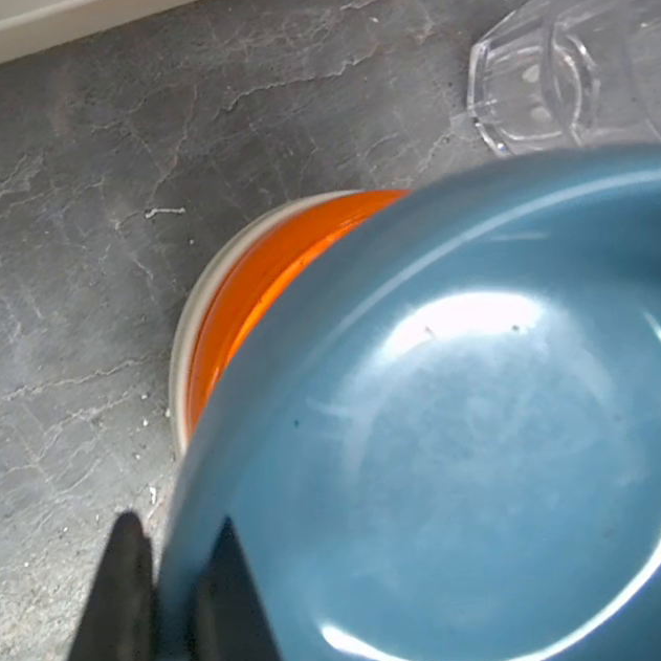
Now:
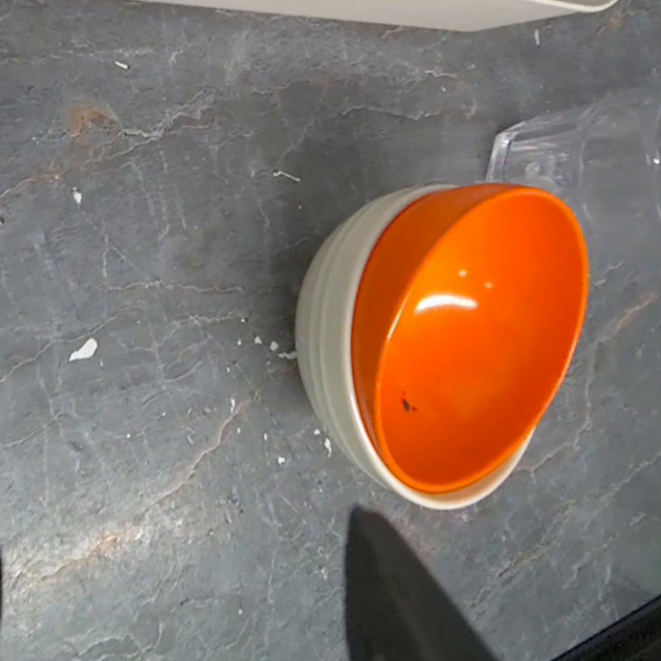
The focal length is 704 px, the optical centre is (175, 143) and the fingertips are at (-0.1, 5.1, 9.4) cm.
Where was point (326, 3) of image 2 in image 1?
[146, 3]
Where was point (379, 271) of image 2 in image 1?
[203, 347]
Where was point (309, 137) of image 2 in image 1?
[186, 155]
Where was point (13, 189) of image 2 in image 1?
out of view
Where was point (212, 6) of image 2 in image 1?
[1, 63]
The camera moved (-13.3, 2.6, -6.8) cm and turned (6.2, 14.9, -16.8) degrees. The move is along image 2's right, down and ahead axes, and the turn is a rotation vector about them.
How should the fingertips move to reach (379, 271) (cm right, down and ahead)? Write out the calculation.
Match in image 1: (203, 347)
Lens distortion: small
Corrected for the turn = (203, 347) rotated by (-6.2, -14.9, 16.8) degrees = (-60, 412)
Disparity in x = -60 − 379 = -439 px
Pixels from centre = -60 − 175 = -235 px
Depth = (focal length × move right − pixels from centre × move ahead) / disparity = (704 × (-13.3) − (-235) × (-6.8)) / (-439) = (-9363.2 − 1598) / (-439) = -10961.2 / (-439) = 25.0 cm
Right of the camera ≈ 7.3 cm
Down from the camera ≈ 4.3 cm
Offset = (right, down, depth) − fingertips = (7.3, 4.3, 25.0) − (-0.1, 5.1, 9.4) = (7.4, -0.8, 15.6) cm
Between the fingers? no
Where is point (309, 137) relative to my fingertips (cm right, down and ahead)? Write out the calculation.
Match in image 1: (186, 155)
Lens distortion: small
Corrected for the turn = (186, 155) rotated by (-6.2, -14.9, 16.8) degrees = (-14, 208)
Disparity in x = -14 − 309 = -323 px
Pixels from centre = -14 − 175 = -189 px
Depth = (focal length × move right − pixels from centre × move ahead) / disparity = (704 × (-13.3) − (-189) × (-6.8)) / (-323) = (-9363.2 − 1285.2) / (-323) = -10648.4 / (-323) = 33.0 cm
Right of the camera = (x − centre x) × depth / focal length = (309 − 175) × 33.0 / 704 = 6.3 cm
Down from the camera = (y − centre y) × depth / focal length = (137 − 143) × 33.0 / 704 = -0.3 cm
Offset = (right, down, depth) − fingertips = (6.3, -0.3, 33.0) − (-0.1, 5.1, 9.4) = (6.4, -5.4, 23.6) cm
Between the fingers? no
